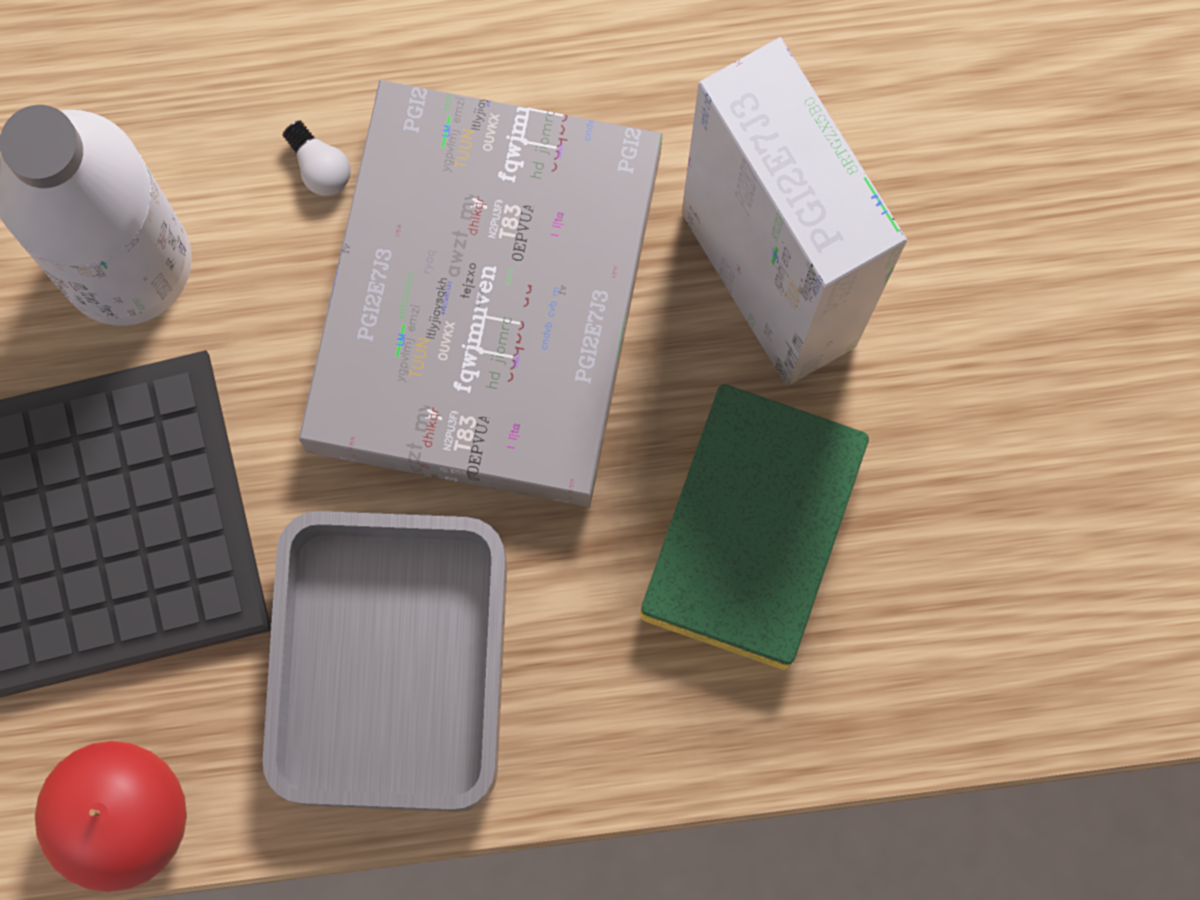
How far does the box at <786, 212> lie from the point of view of this shot? Answer: approx. 913 millimetres
Measure the bottle at <91, 214> to the bulb at <317, 160>, straight line. Answer: approx. 150 millimetres
Taking 2300 millimetres as the threshold, is the bottle at <91, 214> beyond it from the camera? Answer yes or no. Answer: no
how far between the sponge at <754, 527> and the box at <786, 212> Answer: approx. 181 millimetres
